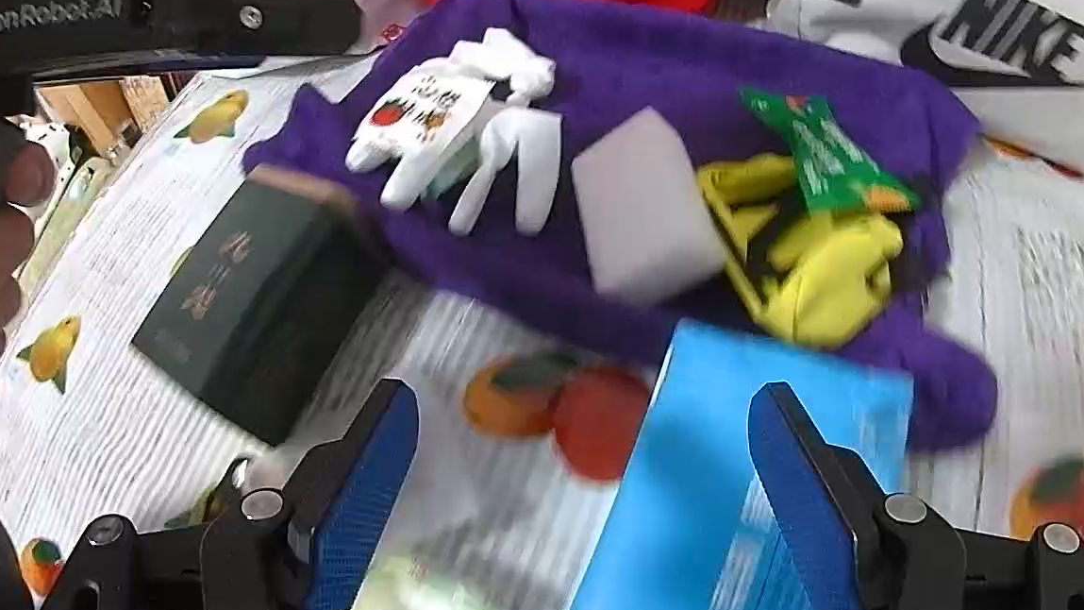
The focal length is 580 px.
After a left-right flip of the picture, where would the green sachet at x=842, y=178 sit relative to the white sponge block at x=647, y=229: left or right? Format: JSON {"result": "left"}
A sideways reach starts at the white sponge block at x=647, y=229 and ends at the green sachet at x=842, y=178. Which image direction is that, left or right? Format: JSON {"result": "right"}
